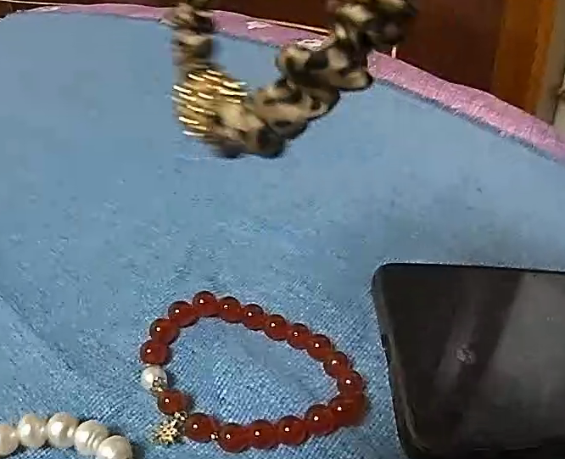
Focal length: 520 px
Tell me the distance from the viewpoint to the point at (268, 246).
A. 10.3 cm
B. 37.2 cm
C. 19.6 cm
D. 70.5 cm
C
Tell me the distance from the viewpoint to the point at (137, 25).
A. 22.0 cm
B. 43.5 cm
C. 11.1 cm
B
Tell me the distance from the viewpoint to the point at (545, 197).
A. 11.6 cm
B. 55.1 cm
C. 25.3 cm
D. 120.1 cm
C
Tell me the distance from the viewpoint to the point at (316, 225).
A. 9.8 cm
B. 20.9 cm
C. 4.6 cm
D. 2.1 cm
B
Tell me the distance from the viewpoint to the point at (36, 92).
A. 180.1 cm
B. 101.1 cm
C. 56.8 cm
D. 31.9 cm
D
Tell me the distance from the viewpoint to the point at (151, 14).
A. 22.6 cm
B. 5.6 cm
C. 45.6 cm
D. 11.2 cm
C
